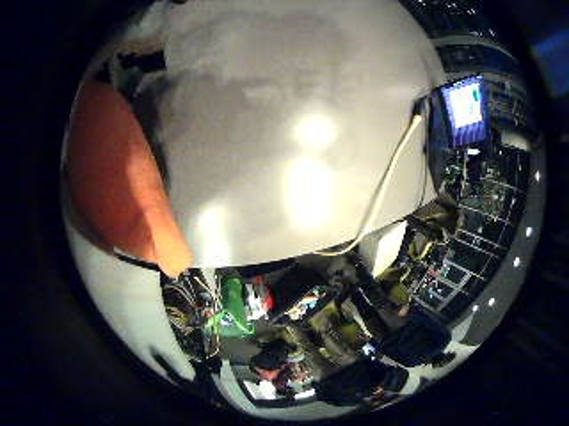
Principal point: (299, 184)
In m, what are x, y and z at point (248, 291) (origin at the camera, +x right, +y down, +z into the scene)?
(-0.420, 0.885, 0.789)

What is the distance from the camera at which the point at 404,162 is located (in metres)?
0.22

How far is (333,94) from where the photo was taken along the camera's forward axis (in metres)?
0.13

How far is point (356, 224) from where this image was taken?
0.18 metres

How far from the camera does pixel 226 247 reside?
0.357ft

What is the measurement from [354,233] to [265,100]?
203mm

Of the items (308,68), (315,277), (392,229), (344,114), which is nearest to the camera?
(308,68)

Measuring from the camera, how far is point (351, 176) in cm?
15.7

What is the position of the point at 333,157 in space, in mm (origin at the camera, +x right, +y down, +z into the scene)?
(34, -23, 140)

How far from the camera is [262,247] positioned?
0.12 m

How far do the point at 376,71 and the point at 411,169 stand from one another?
0.685ft

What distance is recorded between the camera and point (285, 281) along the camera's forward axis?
935 millimetres

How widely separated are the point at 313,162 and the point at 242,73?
104 millimetres

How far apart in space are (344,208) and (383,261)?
1445mm

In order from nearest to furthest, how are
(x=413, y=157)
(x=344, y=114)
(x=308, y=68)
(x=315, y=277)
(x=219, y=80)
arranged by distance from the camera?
(x=219, y=80)
(x=308, y=68)
(x=344, y=114)
(x=413, y=157)
(x=315, y=277)

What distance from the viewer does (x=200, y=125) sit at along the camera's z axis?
8.3cm

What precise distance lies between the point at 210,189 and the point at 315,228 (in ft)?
0.38

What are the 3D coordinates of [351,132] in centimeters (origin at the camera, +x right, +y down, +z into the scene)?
(5.7, -5.4, 14.5)

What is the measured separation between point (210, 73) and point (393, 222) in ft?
4.95

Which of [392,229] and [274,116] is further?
[392,229]

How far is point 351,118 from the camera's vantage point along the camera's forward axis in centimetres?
14.1

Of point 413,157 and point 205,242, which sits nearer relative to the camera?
point 205,242

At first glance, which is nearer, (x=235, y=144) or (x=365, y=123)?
(x=235, y=144)
